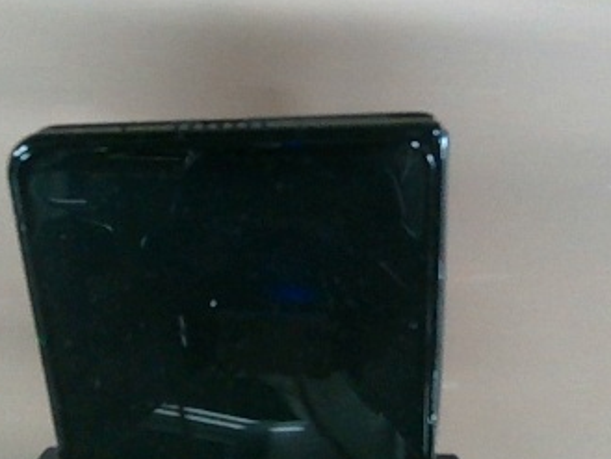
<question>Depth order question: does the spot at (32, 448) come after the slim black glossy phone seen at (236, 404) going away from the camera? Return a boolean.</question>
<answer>True</answer>
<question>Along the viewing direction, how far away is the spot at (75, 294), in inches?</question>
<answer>Around 4.8 in</answer>
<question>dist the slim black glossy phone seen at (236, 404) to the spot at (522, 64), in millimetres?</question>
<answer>Around 147 mm</answer>
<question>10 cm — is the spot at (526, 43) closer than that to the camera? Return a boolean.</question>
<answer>False</answer>
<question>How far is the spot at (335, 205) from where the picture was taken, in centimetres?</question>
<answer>Around 11.6 cm</answer>
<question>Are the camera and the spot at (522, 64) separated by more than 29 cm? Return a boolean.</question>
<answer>False</answer>
